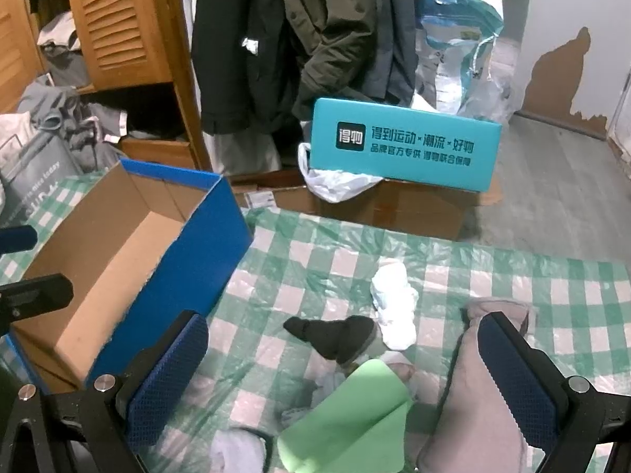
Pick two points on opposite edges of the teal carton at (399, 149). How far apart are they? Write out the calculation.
True span ≈ 13.2 cm
Edge pixels: (395, 179), (405, 107)
Span in pixels = √((405 - 395)² + (179 - 107)²) = 73 px
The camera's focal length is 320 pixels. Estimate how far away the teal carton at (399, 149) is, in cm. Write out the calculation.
Depth = focal length × true span / span in pixels = 320 × 13.2 / 73 = 57.9 cm
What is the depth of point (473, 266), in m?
0.388
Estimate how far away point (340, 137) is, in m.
0.568
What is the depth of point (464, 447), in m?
0.227
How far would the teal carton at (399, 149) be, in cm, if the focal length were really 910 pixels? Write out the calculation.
Depth = focal length × true span / span in pixels = 910 × 13.2 / 73 = 164.5 cm
